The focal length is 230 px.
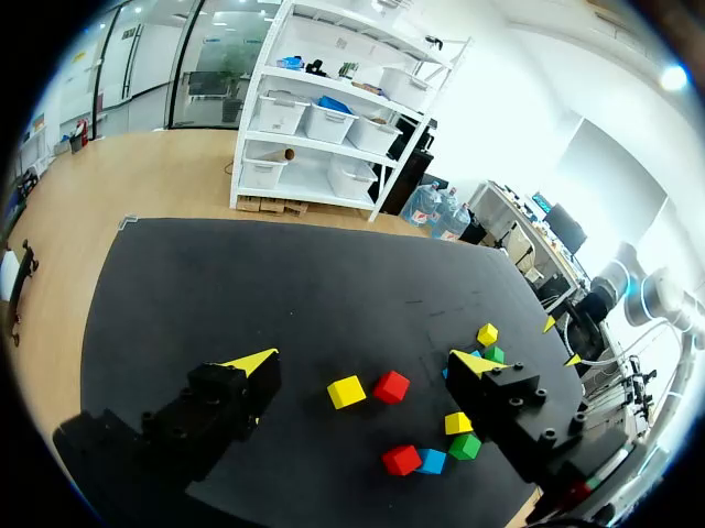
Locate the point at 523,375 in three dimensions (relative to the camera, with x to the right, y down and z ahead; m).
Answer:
(0.056, 0.038, 0.061)

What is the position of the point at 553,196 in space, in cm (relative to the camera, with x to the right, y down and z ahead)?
(296.1, -113.2, 257.1)

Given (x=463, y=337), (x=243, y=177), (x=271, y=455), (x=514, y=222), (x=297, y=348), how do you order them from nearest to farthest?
1. (x=271, y=455)
2. (x=297, y=348)
3. (x=463, y=337)
4. (x=243, y=177)
5. (x=514, y=222)

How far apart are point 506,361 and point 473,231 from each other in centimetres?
214.4

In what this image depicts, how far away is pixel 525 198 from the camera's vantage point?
269.3cm

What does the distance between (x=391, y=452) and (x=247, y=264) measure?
0.32m

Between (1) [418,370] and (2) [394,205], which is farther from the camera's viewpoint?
(2) [394,205]

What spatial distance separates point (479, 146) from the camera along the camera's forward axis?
7.462 ft

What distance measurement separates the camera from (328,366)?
0.27 meters

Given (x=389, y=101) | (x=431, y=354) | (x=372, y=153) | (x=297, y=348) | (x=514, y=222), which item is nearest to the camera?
(x=297, y=348)

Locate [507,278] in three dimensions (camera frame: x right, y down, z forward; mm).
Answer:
(487, 34, 677)

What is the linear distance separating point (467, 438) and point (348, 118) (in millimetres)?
1520

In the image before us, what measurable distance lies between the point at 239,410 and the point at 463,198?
327.4 cm

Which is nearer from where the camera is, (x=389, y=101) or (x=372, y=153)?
(x=389, y=101)

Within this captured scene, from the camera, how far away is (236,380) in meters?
0.06

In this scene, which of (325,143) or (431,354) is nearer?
(431,354)

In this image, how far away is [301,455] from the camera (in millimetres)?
182

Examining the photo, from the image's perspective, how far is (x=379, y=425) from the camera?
241mm

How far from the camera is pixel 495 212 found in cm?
295.1

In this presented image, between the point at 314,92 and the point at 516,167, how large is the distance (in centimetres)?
286.0

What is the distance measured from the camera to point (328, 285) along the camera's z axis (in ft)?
1.18

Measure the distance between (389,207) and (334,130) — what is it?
99.0cm

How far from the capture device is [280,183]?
1510 millimetres
